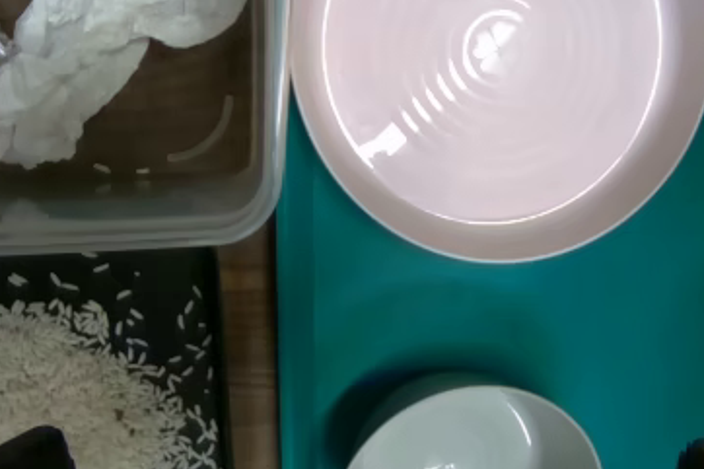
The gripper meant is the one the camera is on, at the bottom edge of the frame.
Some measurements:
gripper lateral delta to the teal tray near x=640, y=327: 13.4 cm right
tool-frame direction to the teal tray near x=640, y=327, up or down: down
